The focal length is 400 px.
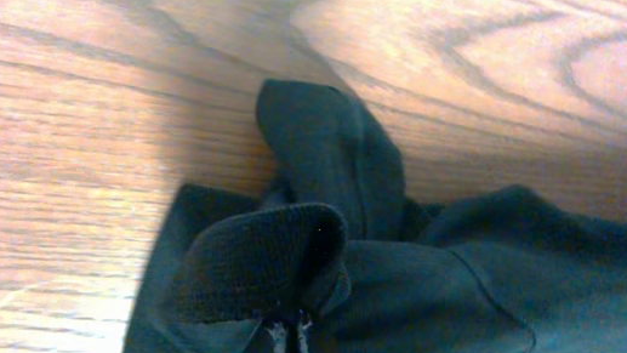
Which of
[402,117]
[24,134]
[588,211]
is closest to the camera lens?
[24,134]

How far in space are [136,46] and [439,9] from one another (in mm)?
191

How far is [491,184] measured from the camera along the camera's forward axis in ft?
0.861

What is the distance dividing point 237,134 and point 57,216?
0.339 ft

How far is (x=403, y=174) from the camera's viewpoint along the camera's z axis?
0.244 metres

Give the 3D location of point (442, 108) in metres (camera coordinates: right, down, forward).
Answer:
(0.082, -0.043, 0.258)

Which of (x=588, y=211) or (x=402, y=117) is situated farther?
(x=588, y=211)

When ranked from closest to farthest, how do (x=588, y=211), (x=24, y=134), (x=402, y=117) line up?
(x=24, y=134) → (x=402, y=117) → (x=588, y=211)

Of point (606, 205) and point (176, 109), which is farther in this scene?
point (606, 205)

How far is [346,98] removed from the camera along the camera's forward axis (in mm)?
239

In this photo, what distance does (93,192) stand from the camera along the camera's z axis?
0.201 meters

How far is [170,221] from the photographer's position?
209 millimetres

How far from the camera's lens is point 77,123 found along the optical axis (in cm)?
20.3

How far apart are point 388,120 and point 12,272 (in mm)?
223

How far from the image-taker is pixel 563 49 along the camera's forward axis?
28.7cm

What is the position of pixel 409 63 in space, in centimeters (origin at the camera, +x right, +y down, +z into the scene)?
(6.0, -7.1, 25.6)

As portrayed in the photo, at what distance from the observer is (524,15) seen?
282mm

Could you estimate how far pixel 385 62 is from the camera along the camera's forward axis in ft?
0.825

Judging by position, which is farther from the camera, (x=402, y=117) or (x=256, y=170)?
(x=402, y=117)

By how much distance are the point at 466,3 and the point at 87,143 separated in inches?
9.91

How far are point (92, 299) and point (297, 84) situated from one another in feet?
0.533

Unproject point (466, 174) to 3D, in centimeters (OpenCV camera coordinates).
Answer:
(9.8, -0.1, 25.8)

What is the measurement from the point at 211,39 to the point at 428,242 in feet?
0.576
